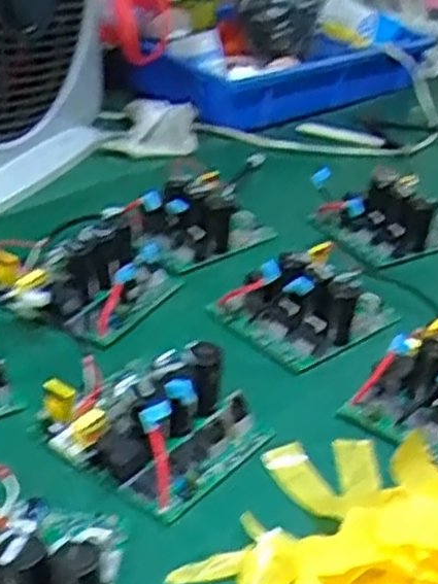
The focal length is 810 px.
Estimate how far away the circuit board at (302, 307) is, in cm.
74.1
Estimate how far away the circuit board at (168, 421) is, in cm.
59.1
